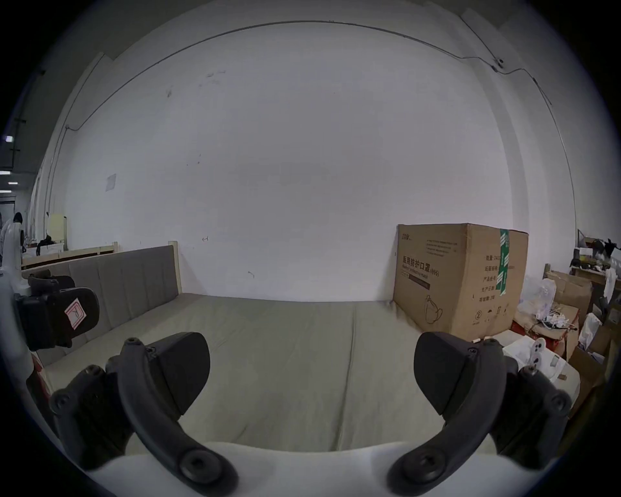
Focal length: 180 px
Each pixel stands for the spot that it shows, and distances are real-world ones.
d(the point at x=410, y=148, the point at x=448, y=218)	55.6 centimetres.
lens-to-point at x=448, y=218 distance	105.8 centimetres.
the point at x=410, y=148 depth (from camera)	100.7 centimetres.
